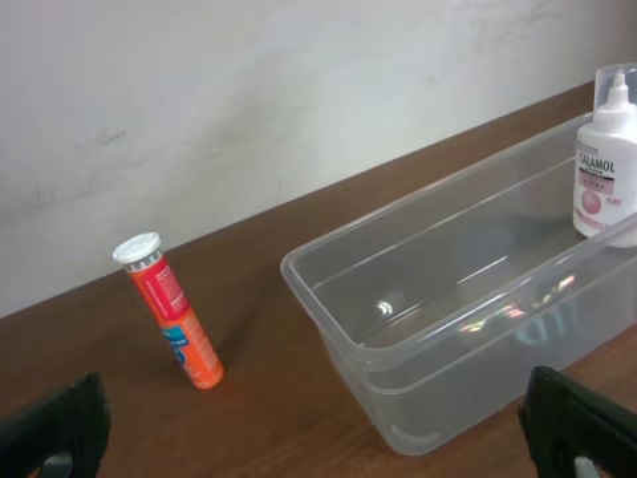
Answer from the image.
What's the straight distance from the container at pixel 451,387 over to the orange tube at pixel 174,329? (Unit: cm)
Roughly 20.5 cm.

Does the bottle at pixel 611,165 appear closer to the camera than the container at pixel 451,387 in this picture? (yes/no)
No

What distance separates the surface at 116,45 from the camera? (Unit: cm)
Looks like 49.7 cm.

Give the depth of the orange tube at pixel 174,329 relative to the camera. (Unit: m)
0.326 m from the camera.

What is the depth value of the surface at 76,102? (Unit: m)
0.507 m or so.

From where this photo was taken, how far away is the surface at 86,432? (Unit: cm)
Somewhere near 8.7 cm.

